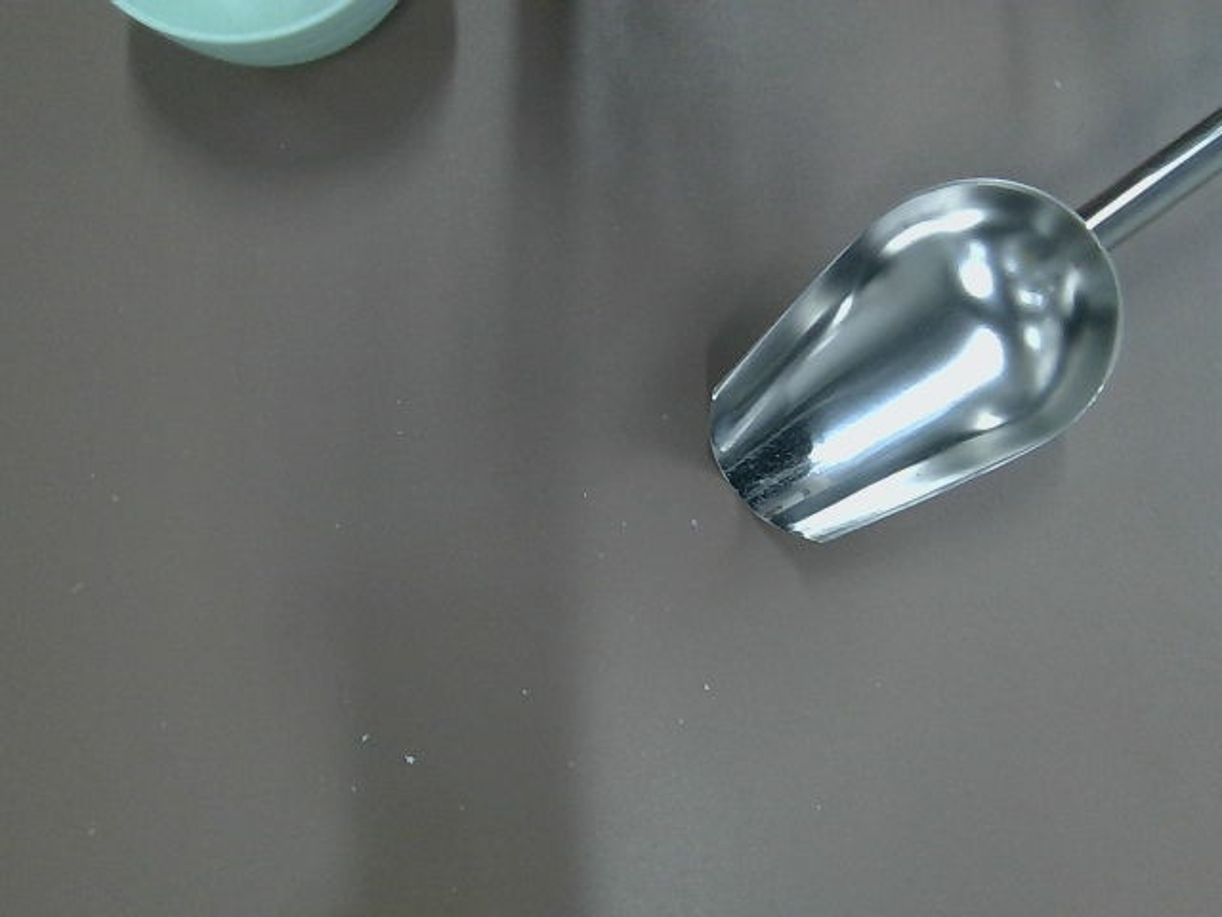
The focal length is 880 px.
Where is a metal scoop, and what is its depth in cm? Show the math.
Pixel: (957, 335)
Endpoints: (922, 192), (1046, 440)
Apparent size = sqrt((1046 - 922)^2 + (440 - 192)^2) = 277 px
Physical size: about 9.8 cm
Distance from the camera = focal length * physical size / apparent size = 880 * 9.8 / 277 = 31.1 cm
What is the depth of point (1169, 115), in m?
0.346
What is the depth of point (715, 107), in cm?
35.3
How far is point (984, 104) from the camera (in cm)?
34.9
